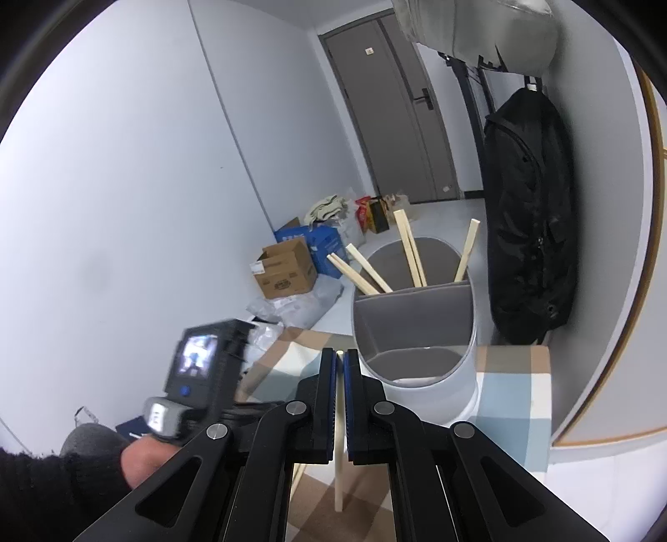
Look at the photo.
Operator: The holder at pixel column 417, row 334 and the surface at column 463, row 129: how much farther off is the second one, in inches? A rough figure will do. Digits only.
Robot: 58
Operator: The black backpack at pixel column 530, row 217 and the surface at column 198, row 300: how much farther off is the second one, in inches? A rough figure will do. Digits only.
Robot: 30
Operator: The surface at column 467, row 395 and the surface at column 452, row 138: how much farther off is the second one, in inches? A rough figure will do. Digits only.
Robot: 63
Operator: The surface at column 276, row 308 and the surface at column 372, row 115: how much farther off is the second one, in inches? A rough figure will do. Digits only.
Robot: 32
Operator: Where along the depth axis is the surface at column 442, row 291, counting from the camera, in inches? A rough figure will do. Digits only.
Robot: 8
Operator: Measure the holder at pixel column 417, row 334 to the surface at column 463, row 129, straight line. In inches, please. A rough figure will do. Digits only.
Robot: 90
